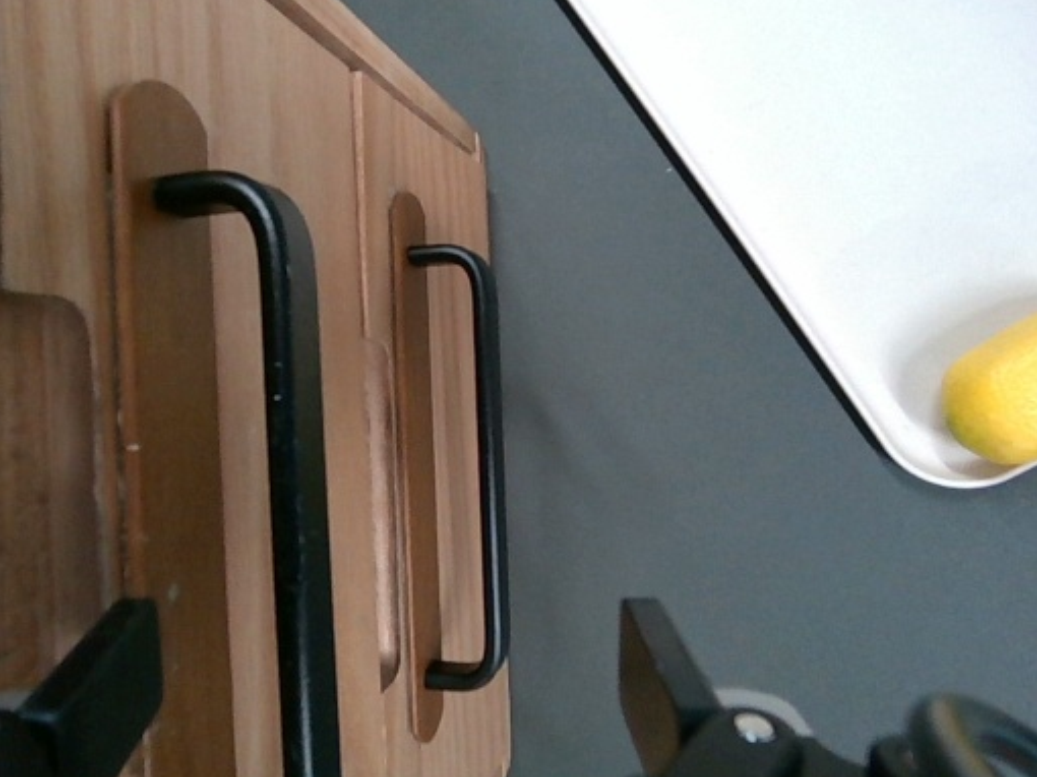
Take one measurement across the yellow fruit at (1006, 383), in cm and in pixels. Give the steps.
Physical span ~ 5.6 cm
Edge pixels: (1006, 328), (1006, 466)
Span in pixels = 466 - 328 = 138 px
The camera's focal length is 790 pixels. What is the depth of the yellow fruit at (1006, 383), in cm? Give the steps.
Depth = focal length * physical span / span in pixels = 790 * 5.6 / 138 = 32.1 cm
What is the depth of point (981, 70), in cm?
34.6
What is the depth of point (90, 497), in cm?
14.6
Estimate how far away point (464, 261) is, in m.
0.29
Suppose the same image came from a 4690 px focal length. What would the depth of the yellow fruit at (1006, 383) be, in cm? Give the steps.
Depth = focal length * physical span / span in pixels = 4690 * 5.6 / 138 = 190.3 cm
